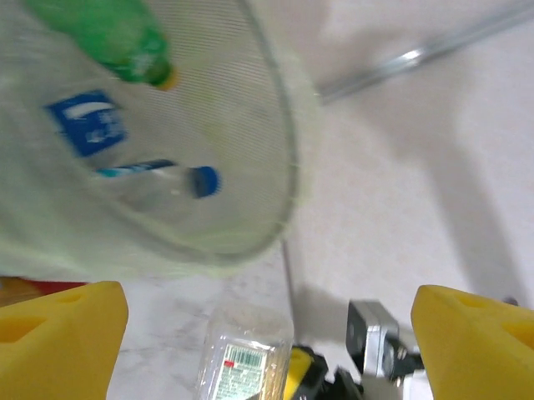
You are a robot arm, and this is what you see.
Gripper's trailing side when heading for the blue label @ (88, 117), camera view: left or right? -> right
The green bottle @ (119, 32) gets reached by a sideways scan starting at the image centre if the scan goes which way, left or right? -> left
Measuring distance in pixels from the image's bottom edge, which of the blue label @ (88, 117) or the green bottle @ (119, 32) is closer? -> the blue label
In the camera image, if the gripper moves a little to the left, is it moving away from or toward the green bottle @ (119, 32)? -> toward
